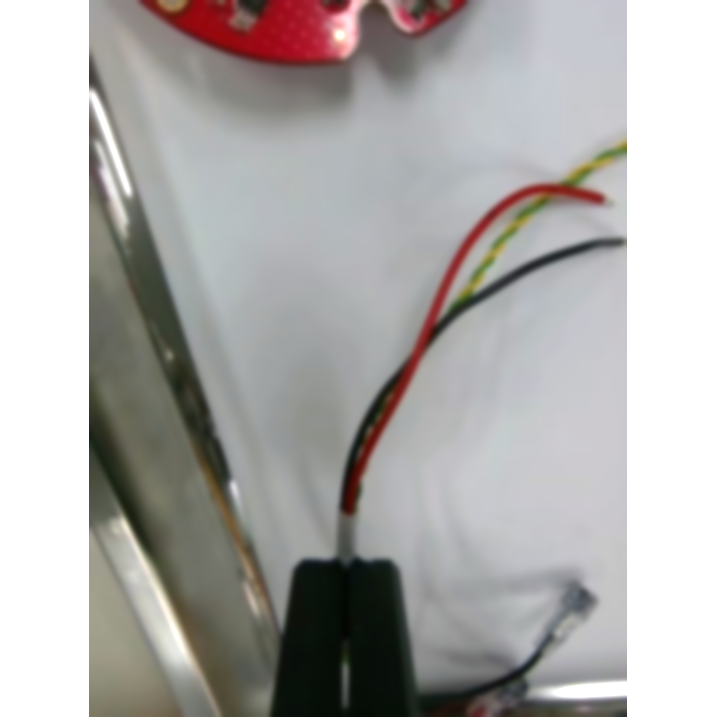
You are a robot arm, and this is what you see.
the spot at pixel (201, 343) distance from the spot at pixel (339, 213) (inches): 2.0
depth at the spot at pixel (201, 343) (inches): 4.6
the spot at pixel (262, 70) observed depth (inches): 3.8
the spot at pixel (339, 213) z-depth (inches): 4.1
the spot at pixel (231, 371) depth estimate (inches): 4.7
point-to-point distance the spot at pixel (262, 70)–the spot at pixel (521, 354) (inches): 3.5
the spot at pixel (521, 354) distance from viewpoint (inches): 4.4
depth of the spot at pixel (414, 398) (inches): 4.6
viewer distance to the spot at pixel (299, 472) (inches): 5.0
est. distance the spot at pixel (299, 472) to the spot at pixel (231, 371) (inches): 1.4
